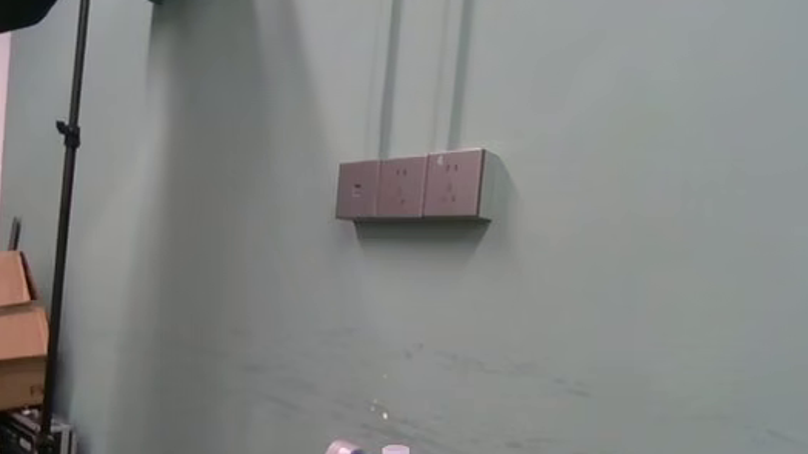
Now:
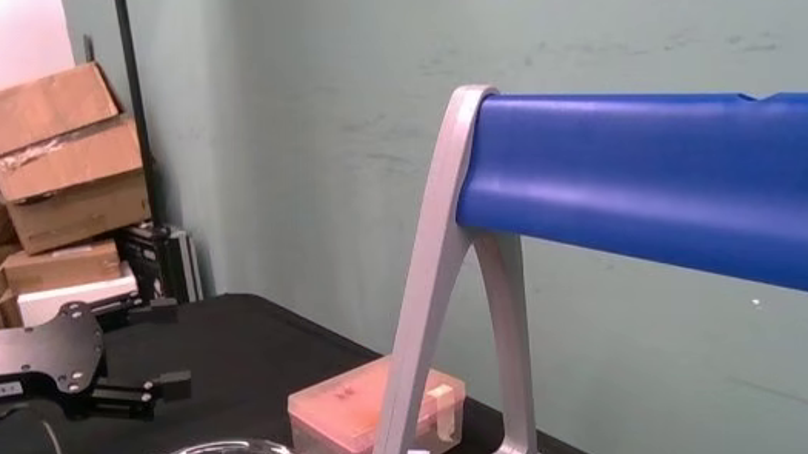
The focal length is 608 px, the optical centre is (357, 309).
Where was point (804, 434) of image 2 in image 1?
out of view
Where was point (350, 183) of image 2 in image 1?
[244, 417]
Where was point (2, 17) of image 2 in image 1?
out of view
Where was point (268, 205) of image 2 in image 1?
[162, 418]
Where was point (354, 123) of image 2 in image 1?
[257, 365]
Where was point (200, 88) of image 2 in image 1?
[118, 296]
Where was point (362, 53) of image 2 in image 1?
[272, 309]
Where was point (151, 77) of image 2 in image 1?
[72, 273]
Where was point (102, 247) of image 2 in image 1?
out of view
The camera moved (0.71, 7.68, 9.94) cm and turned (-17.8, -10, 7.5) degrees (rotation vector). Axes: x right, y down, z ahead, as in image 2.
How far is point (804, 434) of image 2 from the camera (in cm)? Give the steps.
In image 1: out of view, so can't triangulate
Depth by eye ≈ 58.8 cm
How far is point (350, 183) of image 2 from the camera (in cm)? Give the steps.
In image 1: (244, 417)
Lens distortion: small
With the camera's turn undone = (244, 417) rotated by (17.8, 10, -7.5) degrees = (355, 233)
Parallax in y = 233 - 183 = 50 px
Pixels from centre = 233 - 309 = -76 px
Depth = (focal length · move down - pixels from centre · move ahead) / parallax = (608 · 7.68 - (-76) · 9.94) / 50 = (4669.44 - (-755.44)) / 50 = 5424.88 / 50 = 108.5 cm
